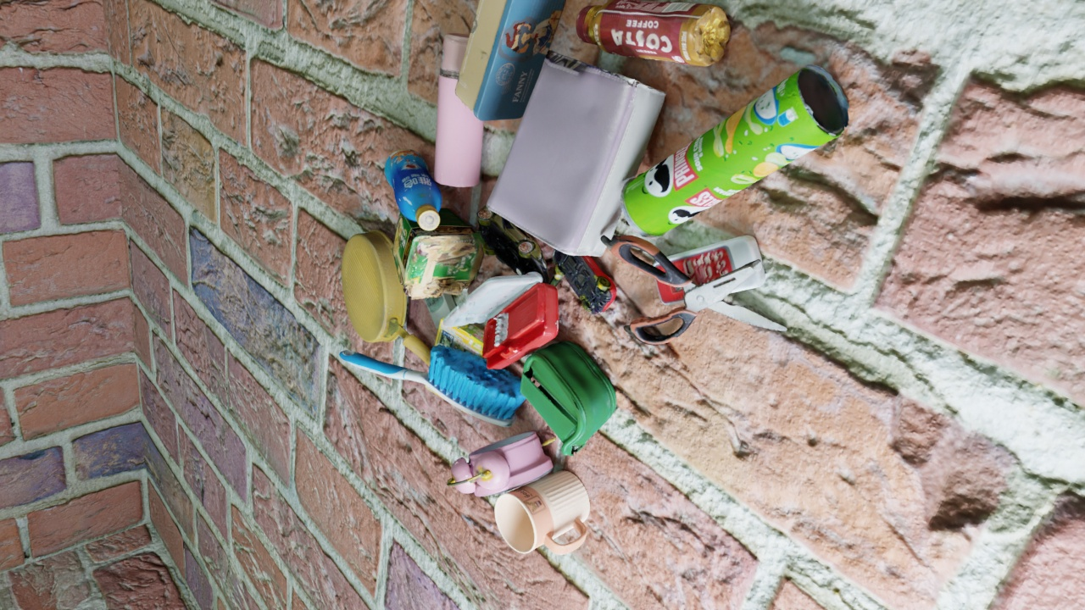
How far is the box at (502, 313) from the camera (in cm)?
103.9
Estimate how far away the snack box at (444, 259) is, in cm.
115.4
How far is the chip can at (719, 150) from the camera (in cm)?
76.3
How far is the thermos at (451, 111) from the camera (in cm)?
107.4
